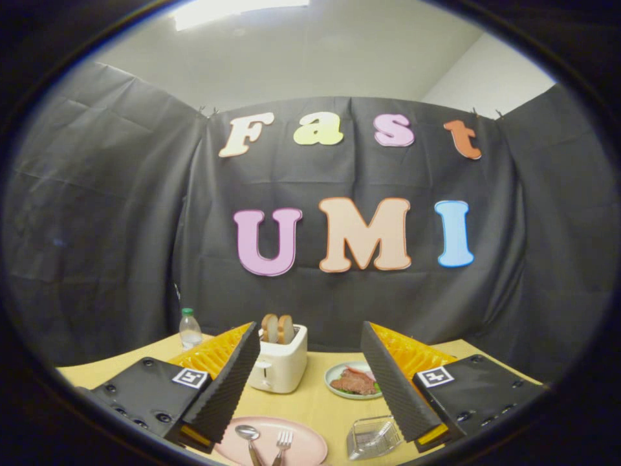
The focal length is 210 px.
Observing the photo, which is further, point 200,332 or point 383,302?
point 383,302

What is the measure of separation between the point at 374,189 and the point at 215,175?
30.68 inches

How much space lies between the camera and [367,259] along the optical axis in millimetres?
783

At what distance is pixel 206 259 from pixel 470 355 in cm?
118.9

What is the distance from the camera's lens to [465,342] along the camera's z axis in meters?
0.579

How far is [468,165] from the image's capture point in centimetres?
80.0

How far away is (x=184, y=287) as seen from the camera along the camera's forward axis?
847 millimetres

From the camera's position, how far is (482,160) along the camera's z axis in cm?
79.0

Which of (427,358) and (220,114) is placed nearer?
(427,358)

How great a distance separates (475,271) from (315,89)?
1.802 meters

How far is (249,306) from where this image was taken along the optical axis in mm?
813

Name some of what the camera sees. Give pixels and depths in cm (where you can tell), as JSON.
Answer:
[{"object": "wire cutlery holder", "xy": [374, 437]}, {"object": "water bottle", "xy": [190, 330]}, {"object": "white toaster", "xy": [281, 364], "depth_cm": 37.0}, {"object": "pink plate", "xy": [299, 442]}, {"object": "spoon", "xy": [248, 435]}]

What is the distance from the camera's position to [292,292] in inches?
31.58

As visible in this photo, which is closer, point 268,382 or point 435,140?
point 268,382

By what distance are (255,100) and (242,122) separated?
56.0 centimetres

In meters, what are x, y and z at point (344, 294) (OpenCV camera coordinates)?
(0.129, 0.267, 0.772)

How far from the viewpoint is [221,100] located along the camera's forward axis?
1415 millimetres

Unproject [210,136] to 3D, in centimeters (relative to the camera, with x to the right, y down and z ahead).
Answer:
(-61.2, -68.2, 106.3)
